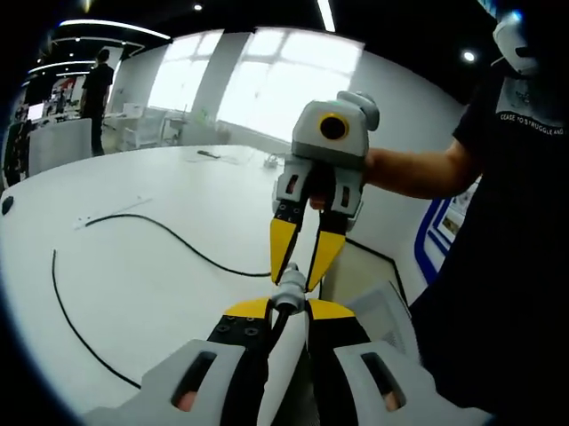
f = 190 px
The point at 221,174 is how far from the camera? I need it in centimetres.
92 centimetres
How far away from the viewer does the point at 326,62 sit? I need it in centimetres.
193 centimetres
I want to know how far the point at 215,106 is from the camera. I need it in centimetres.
258 centimetres
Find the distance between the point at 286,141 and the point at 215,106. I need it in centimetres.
143 centimetres
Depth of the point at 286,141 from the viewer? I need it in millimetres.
2442 millimetres
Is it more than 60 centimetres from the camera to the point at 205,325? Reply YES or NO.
NO
